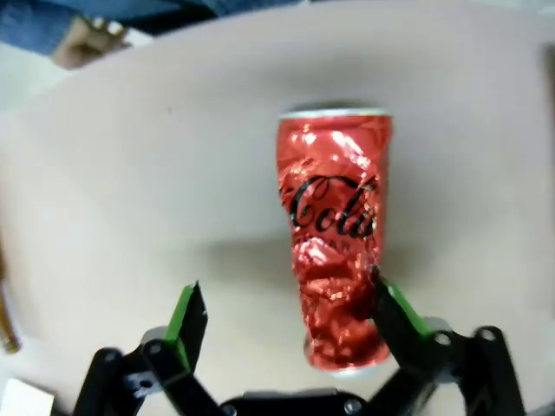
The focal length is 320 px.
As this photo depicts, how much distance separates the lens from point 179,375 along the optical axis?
80 millimetres

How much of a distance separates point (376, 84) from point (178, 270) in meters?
0.17

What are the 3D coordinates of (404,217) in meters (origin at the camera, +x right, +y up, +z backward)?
(0.070, 0.000, -0.159)

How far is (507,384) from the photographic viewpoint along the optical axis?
0.06 meters

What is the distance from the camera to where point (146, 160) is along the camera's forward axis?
0.20m

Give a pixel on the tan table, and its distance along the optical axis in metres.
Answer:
(131,191), 0.206 metres

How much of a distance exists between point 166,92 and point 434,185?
0.17 m

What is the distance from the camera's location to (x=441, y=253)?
0.16m

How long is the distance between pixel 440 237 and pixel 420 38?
0.11 metres

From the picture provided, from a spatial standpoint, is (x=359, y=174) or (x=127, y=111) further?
(x=127, y=111)

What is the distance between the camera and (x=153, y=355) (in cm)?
8.8

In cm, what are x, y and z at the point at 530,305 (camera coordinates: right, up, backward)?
(15.9, -5.4, -14.2)

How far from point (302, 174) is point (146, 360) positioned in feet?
0.30

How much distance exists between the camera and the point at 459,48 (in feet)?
0.42

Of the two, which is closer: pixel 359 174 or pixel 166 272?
pixel 359 174

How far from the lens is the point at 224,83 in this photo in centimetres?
16.9

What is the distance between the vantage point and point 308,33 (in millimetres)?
150

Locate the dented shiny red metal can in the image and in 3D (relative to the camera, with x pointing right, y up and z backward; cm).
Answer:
(334, 235), at (2.6, -0.8, -13.0)
